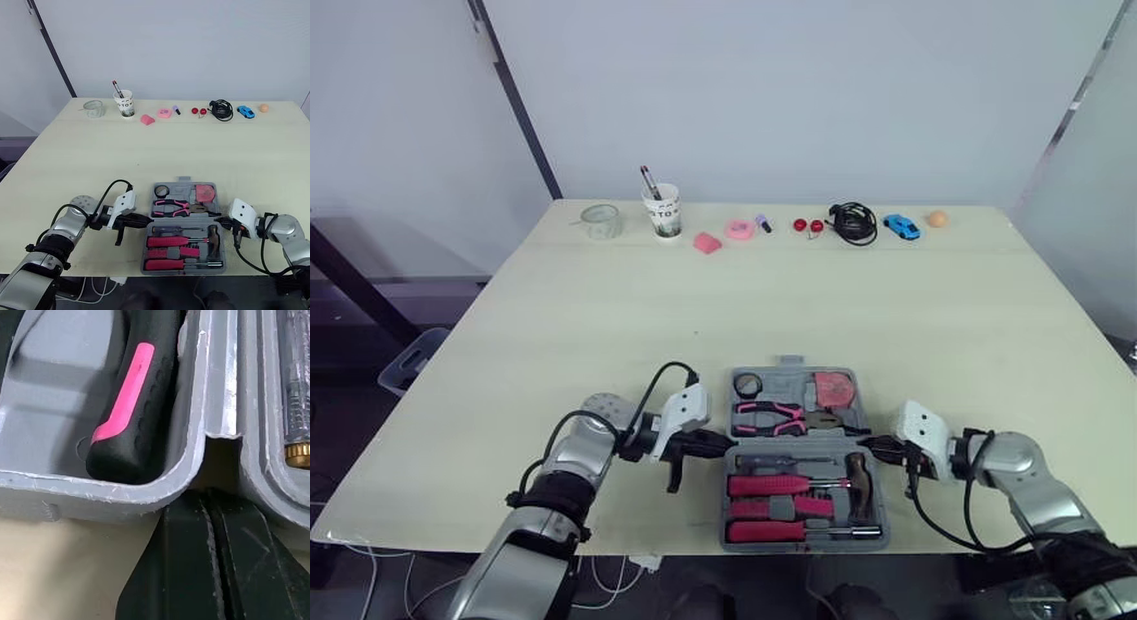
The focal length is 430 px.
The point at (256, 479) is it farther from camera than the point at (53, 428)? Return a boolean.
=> False
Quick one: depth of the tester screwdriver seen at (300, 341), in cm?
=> 10.0 cm.
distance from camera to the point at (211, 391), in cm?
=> Roughly 8.3 cm.
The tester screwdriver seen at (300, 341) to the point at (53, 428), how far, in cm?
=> Around 6.2 cm, point to point.
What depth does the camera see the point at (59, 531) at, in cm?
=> It's about 10.1 cm away.
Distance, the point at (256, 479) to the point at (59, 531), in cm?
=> approx 4.9 cm
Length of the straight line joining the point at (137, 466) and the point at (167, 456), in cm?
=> ~0.7 cm
